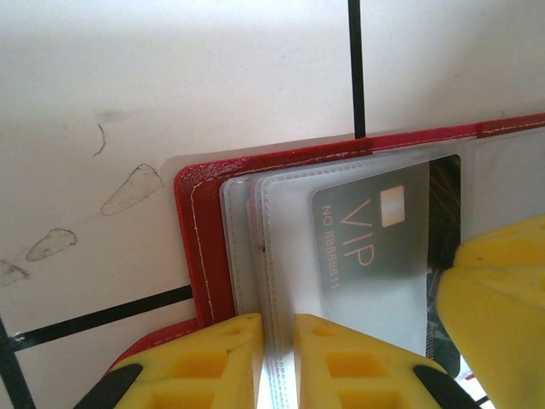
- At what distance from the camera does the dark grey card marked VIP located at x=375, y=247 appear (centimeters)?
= 10.0
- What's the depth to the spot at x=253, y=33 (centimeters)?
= 8.2
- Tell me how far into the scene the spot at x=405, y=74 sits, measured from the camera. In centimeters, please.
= 10.2
